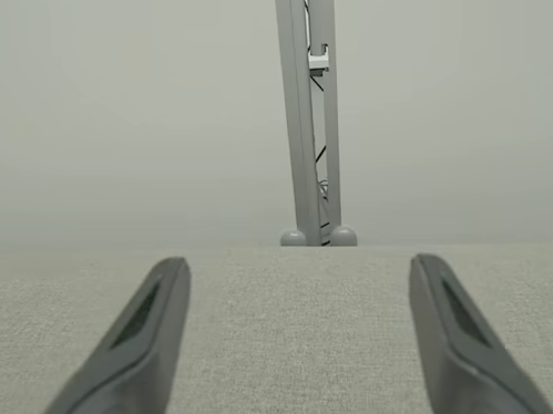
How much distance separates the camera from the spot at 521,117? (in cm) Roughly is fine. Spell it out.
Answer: Seventy centimetres
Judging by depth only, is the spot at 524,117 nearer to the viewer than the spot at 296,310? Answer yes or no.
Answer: No
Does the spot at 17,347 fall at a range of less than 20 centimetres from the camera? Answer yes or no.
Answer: No
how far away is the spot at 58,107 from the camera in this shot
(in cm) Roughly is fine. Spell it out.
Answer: Seventy-seven centimetres
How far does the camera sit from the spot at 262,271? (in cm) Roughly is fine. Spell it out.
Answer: Forty-six centimetres
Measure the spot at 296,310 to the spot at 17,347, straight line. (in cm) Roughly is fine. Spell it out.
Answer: Twenty centimetres
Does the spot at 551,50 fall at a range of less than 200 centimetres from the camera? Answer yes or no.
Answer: Yes
